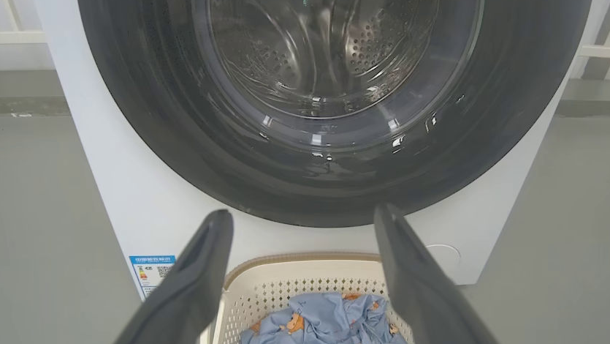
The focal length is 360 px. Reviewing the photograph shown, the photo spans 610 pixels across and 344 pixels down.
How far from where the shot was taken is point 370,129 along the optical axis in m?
0.443

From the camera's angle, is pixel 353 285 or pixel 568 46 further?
pixel 353 285

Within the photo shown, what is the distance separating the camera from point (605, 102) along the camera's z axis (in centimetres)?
116.6

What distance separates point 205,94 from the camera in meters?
0.377

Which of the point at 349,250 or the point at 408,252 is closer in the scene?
the point at 408,252

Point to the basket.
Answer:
(299, 260)

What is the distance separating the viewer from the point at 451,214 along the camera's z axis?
520 mm

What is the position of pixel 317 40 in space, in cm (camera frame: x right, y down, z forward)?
(1.4, -15.0, 41.0)

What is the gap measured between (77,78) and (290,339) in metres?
0.388

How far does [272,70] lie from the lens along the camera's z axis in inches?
16.49

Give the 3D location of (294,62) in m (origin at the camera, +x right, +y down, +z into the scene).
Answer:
(-0.012, -0.127, 0.420)

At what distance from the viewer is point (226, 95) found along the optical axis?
1.279 feet

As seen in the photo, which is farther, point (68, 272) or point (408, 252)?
point (68, 272)

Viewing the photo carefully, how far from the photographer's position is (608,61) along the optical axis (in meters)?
1.230

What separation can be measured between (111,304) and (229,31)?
48.3 centimetres

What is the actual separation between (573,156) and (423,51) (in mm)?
864

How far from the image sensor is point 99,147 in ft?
1.382

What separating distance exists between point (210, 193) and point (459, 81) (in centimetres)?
30.6
